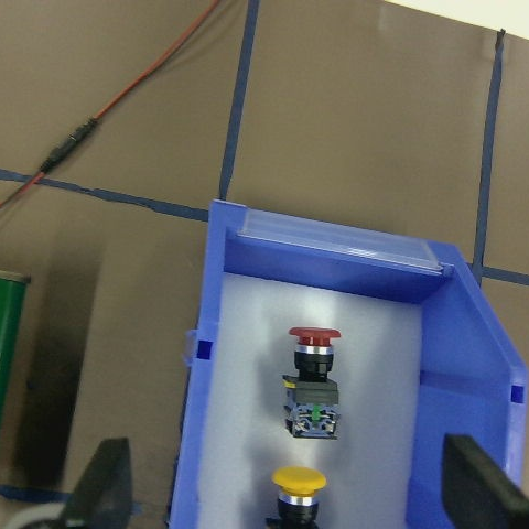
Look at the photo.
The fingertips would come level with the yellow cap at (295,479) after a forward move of 193 millimeters.
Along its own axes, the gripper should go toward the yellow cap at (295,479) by 23 millimeters to the right and 118 millimeters down.
